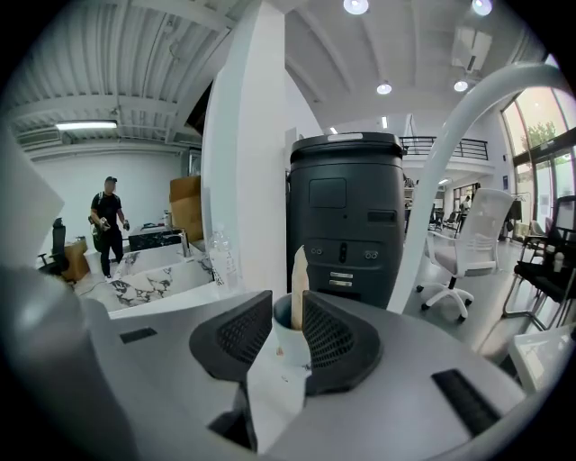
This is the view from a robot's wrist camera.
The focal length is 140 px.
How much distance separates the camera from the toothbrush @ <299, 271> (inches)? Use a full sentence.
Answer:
Along the camera's viewing axis, the toothbrush @ <299, 271> is 5.6 inches out.
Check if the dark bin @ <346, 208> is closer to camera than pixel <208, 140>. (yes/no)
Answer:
yes
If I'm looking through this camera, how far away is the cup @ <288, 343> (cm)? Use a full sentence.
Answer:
The range from the camera to the cup @ <288, 343> is 15.2 centimeters.
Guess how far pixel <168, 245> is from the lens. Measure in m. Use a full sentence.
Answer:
From the lens, pixel <168, 245> is about 0.741 meters away.
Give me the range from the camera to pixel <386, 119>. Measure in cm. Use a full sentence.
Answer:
Relative to the camera, pixel <386, 119> sits at a depth of 392.8 centimeters.
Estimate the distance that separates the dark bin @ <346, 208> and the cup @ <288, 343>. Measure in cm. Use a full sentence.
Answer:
The straight-line distance between the dark bin @ <346, 208> and the cup @ <288, 343> is 50.0 centimeters.
